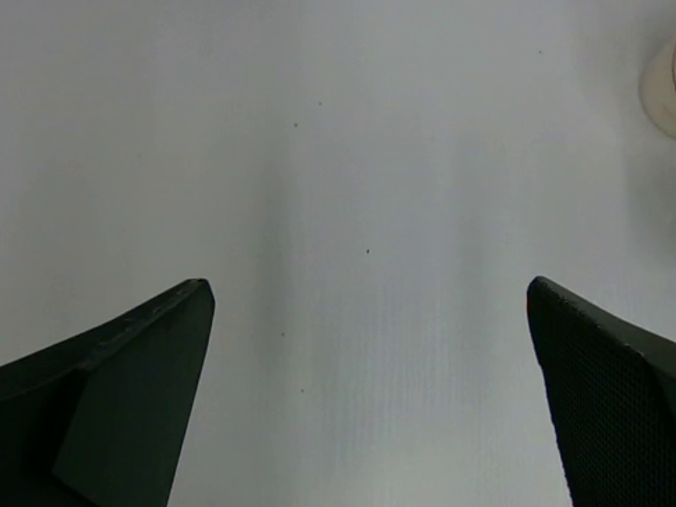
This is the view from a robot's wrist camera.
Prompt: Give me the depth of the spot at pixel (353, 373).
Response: The spot at pixel (353, 373) sits about 37.1 cm away.

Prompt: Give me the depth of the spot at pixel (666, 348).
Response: The spot at pixel (666, 348) sits about 9.1 cm away.

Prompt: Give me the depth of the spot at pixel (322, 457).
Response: The spot at pixel (322, 457) sits about 36.5 cm away.

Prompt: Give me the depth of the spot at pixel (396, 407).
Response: The spot at pixel (396, 407) sits about 36.6 cm away.

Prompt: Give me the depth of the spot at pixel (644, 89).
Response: The spot at pixel (644, 89) sits about 37.0 cm away.

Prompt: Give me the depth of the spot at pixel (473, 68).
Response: The spot at pixel (473, 68) sits about 39.1 cm away.

